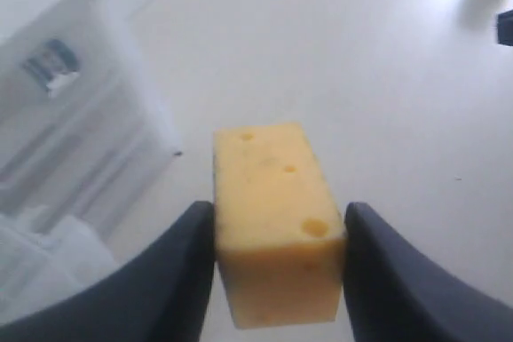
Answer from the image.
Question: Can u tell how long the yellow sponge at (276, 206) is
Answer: 6.0 cm

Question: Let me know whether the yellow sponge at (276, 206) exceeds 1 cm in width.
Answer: Yes

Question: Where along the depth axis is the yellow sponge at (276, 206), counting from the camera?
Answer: 11.5 cm

